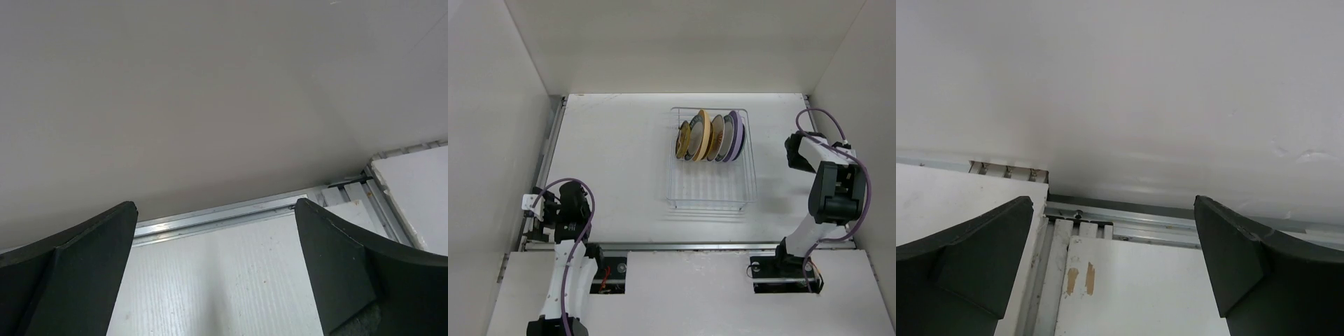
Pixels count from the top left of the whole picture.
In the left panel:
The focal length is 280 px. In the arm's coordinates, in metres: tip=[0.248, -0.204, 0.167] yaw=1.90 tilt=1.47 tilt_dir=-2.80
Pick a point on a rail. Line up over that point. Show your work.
Rail: at (224, 216)
Where the gripper would land: (231, 272)
Gap right in the image ≈ -0.007 m
Gap up in the image ≈ 0.062 m
Image right, in the arm's axes = (cos(yaw), sin(yaw)) = (cos(1.90), sin(1.90)) = (-0.323, 0.946)
Image up, in the arm's axes = (-sin(yaw), cos(yaw)) = (-0.946, -0.323)
Move = gap right × image right + gap up × image up = -0.007 × (-0.323, 0.946) + 0.062 × (-0.946, -0.323) = (-0.056, -0.027) m
New position = tip + move = (0.248, -0.204) + (-0.056, -0.027) = (0.192, -0.231) m
Distance to move = √((-0.056)² + (-0.027)²) = 0.062 m
Already lined up (within 0.02 m)? 0.062 ≥ 0.02, so no
